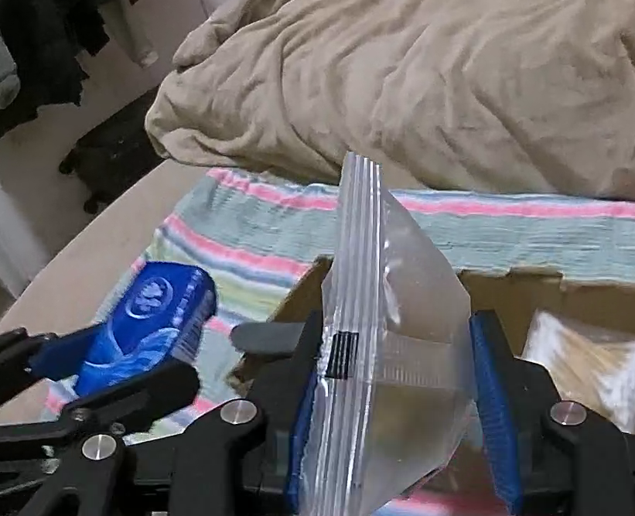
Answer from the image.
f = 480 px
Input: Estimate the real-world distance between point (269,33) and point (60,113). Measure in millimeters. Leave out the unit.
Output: 1387
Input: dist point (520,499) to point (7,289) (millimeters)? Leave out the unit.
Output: 1887
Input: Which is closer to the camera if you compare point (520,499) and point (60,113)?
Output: point (520,499)
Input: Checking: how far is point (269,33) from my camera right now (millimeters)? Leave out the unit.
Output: 662
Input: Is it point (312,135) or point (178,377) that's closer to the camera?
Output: point (178,377)
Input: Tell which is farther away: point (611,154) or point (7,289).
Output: point (7,289)
